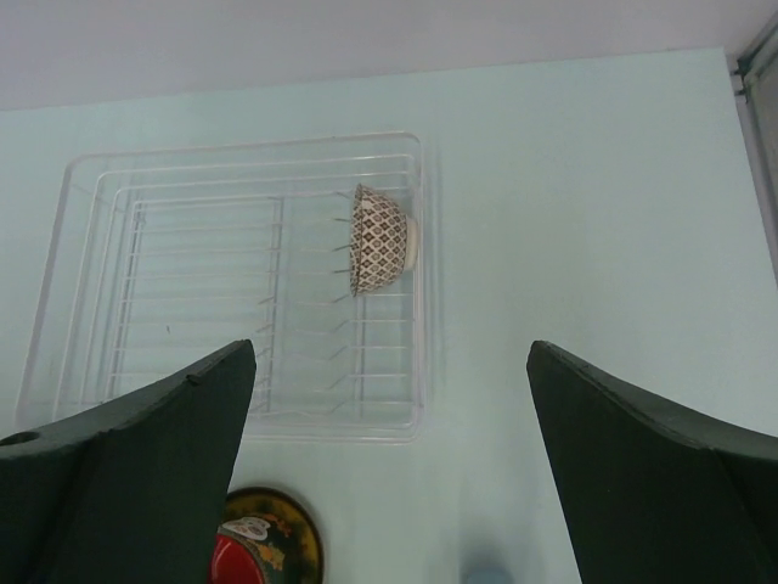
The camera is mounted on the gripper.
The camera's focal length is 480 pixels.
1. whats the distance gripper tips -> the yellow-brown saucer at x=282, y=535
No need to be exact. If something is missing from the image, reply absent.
Measured from the fingertips, the yellow-brown saucer at x=282, y=535 is 40 cm away.
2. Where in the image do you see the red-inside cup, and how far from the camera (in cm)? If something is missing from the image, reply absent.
x=244, y=566, 39 cm
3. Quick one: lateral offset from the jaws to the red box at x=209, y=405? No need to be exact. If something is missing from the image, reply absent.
absent
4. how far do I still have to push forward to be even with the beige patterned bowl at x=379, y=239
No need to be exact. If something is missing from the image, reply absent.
Moving straight along its axis, the tool tip reaches the level of the beige patterned bowl at x=379, y=239 after 25 cm.
